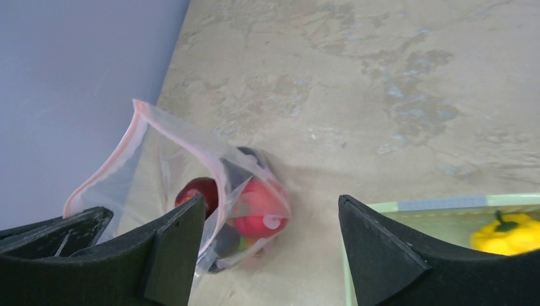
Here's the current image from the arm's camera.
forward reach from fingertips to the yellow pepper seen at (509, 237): 1.6 in
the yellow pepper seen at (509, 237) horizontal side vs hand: Right
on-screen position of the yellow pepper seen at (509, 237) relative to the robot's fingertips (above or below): Below
